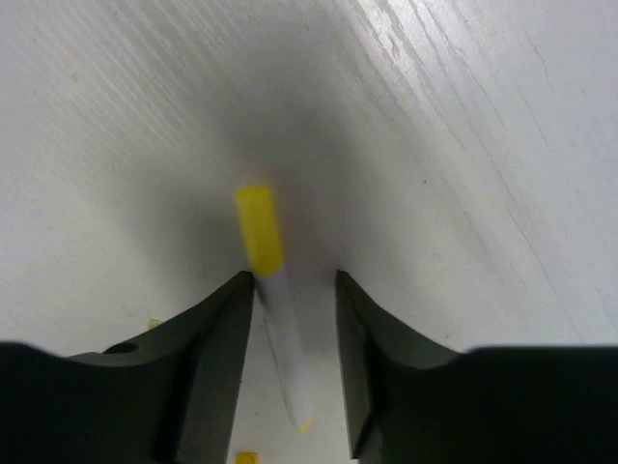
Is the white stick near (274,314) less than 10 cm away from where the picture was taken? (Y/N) N
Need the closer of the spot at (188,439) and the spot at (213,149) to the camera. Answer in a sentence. The spot at (188,439) is closest.
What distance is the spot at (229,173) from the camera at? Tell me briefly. About 12.9 cm from the camera.
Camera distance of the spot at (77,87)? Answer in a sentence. It's about 11.5 cm away.
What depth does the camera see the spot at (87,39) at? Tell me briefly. Depth: 10.9 cm.
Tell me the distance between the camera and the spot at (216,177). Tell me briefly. 12.9 cm.
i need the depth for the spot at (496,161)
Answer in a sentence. It's 12.6 cm away.
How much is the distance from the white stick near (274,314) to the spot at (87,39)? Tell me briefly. Around 11.4 cm.
